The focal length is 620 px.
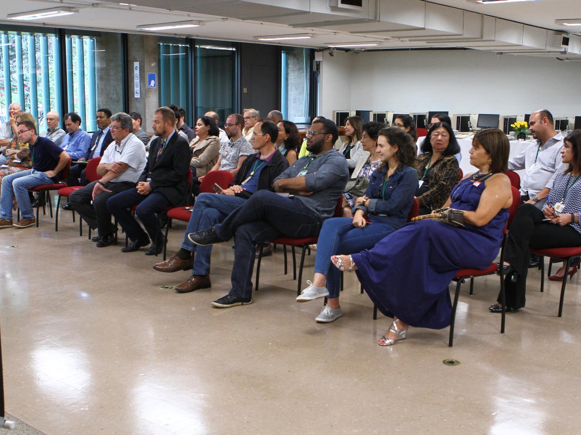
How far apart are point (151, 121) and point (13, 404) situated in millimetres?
10487

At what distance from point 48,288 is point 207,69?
10371mm

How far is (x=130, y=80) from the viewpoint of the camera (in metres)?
12.7

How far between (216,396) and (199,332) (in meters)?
0.88

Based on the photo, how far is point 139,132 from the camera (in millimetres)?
7945

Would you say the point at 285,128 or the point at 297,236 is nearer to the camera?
the point at 297,236

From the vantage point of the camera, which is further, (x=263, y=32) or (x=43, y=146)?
(x=263, y=32)

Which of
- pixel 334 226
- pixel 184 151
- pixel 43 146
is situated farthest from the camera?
pixel 43 146

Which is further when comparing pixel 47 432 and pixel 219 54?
pixel 219 54

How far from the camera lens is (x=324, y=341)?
3649mm

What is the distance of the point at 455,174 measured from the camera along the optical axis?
476 cm

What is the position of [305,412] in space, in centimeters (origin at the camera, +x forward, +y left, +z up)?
(278, -7, -87)

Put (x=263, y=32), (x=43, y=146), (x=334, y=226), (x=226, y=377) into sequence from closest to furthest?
(x=226, y=377) → (x=334, y=226) → (x=43, y=146) → (x=263, y=32)

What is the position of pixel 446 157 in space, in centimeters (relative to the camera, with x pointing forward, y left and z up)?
(484, -121, 47)

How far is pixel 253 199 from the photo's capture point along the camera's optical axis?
13.8 ft

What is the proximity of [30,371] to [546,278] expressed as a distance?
392cm

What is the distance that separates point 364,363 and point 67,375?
1.53 m

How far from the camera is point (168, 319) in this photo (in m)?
3.98

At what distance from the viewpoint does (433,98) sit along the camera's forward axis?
16642 millimetres

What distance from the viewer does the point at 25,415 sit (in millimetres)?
2716

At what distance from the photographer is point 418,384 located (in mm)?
3085

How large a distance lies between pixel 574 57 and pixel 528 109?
5.16ft

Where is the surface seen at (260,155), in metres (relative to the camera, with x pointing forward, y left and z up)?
(5.03, 0.24, 0.50)
